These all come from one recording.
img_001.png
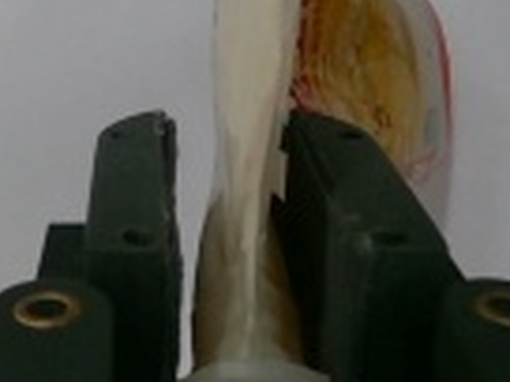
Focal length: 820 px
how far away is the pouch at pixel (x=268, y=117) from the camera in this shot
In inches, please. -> About 4.0 in.
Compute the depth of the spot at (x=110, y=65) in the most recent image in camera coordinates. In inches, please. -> I'd say 9.3 in.
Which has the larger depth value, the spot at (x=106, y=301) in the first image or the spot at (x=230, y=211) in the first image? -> My answer is the spot at (x=230, y=211) in the first image.
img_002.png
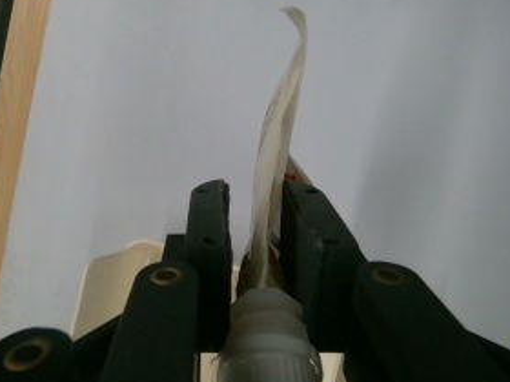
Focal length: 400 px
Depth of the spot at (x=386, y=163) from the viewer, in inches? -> That's 12.6 in.
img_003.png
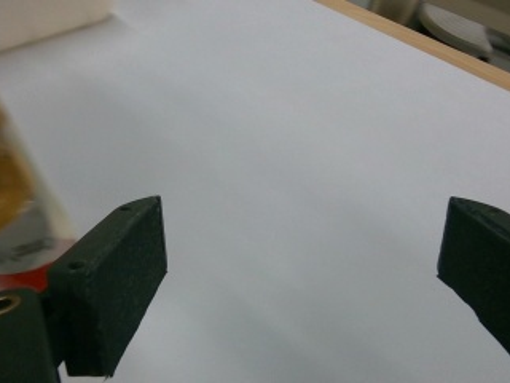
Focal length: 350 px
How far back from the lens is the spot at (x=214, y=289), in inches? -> About 6.9 in.
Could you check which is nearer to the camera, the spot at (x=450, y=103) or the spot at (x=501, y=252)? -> It's the spot at (x=501, y=252).
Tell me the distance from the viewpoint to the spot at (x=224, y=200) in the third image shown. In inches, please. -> Maybe 8.4 in.
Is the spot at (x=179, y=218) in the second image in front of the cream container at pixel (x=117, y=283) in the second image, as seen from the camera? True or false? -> False
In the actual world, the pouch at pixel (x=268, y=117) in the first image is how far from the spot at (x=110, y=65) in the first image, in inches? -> About 5.7 in apart.
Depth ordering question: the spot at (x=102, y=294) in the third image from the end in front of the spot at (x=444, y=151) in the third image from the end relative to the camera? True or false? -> True
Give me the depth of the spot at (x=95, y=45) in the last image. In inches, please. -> Around 12.0 in.
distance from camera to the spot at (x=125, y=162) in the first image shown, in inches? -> 3.9 in or so.
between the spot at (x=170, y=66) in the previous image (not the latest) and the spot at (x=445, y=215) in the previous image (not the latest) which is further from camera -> The more distant is the spot at (x=170, y=66) in the previous image (not the latest).
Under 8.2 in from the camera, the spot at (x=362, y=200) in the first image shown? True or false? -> True
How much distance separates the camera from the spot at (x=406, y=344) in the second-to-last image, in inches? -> Around 2.3 in.
